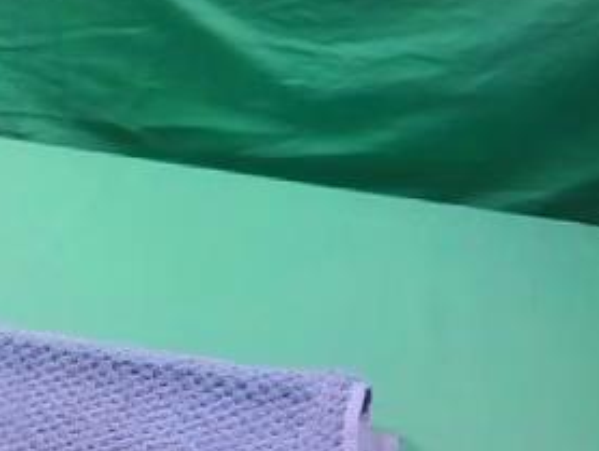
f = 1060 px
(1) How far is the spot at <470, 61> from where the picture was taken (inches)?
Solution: 30.4 inches
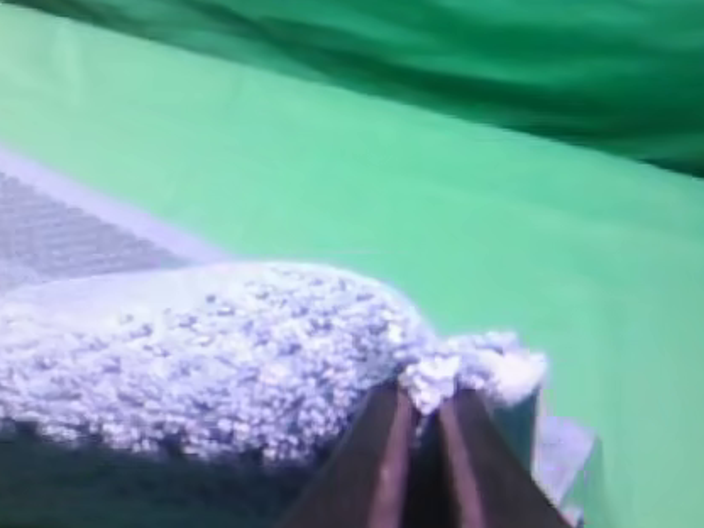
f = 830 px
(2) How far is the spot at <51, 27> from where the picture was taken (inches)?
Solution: 22.8 inches
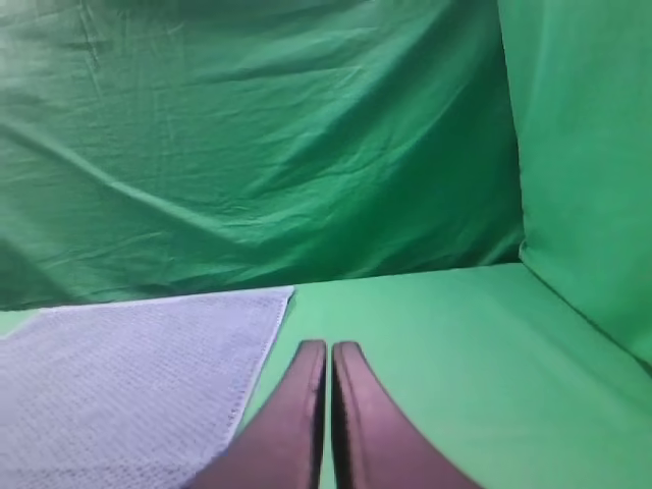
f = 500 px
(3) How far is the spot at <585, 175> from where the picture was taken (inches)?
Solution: 20.5 inches
